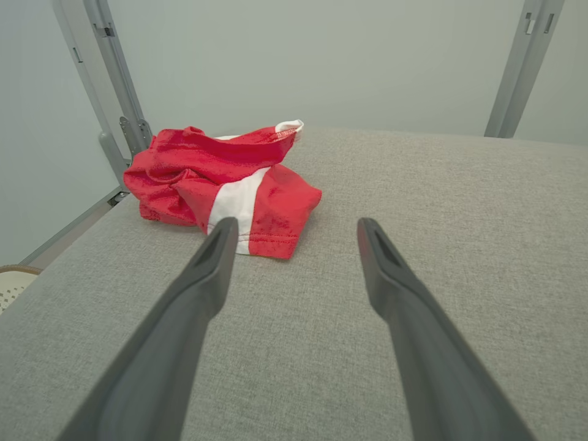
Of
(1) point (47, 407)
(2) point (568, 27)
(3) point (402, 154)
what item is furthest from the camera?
(2) point (568, 27)

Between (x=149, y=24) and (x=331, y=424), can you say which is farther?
(x=149, y=24)

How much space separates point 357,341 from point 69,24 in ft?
2.935

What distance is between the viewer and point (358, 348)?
0.600ft

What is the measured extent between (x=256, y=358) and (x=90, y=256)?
17.1cm

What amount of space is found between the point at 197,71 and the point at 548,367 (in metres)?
0.778

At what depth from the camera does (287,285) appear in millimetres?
218

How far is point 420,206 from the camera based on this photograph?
0.274 metres

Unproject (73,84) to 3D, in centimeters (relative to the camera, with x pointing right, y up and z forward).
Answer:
(-53.7, 33.3, 70.0)

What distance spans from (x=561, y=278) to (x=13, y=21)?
922mm

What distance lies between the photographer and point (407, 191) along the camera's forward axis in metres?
0.294

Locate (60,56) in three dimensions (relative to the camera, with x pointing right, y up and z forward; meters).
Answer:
(-0.538, 0.379, 0.652)

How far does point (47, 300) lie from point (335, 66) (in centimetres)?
62.5

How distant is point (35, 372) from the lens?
172 millimetres

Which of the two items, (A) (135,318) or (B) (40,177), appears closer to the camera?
(A) (135,318)

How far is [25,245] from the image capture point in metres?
0.667

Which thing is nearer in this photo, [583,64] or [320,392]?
[320,392]

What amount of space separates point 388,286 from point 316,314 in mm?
125

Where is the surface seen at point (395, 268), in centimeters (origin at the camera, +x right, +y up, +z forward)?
(2.9, -1.4, 8.6)

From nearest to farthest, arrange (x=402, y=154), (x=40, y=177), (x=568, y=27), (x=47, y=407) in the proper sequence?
1. (x=47, y=407)
2. (x=402, y=154)
3. (x=568, y=27)
4. (x=40, y=177)

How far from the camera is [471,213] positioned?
0.263 m

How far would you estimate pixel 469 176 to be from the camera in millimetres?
313

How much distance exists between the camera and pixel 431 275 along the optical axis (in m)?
0.216
